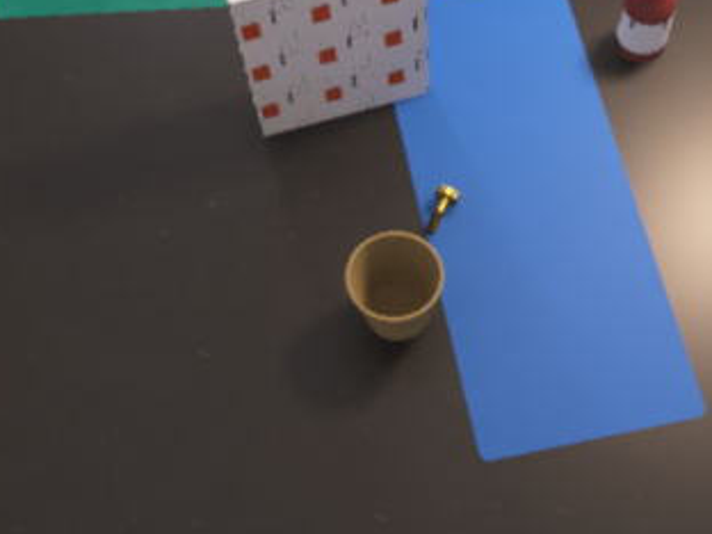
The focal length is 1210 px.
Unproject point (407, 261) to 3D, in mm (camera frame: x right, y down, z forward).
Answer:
(47, -5, 1113)

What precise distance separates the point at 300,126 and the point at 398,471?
371 millimetres

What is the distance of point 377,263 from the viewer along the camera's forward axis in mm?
1112

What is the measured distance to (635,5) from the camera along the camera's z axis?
1.169 meters

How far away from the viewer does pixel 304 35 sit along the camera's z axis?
109.9 centimetres

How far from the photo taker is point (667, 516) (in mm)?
1034

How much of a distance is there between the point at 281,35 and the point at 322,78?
0.287 ft

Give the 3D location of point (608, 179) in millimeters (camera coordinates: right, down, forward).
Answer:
(246, -86, 1178)

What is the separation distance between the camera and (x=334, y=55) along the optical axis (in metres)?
1.138

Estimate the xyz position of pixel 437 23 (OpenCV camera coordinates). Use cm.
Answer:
(8.5, -25.6, 127.3)

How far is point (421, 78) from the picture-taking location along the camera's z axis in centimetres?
121.0

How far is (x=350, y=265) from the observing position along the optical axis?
3.521 ft

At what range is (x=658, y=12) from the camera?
3.823ft

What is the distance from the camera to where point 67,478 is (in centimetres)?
108.7
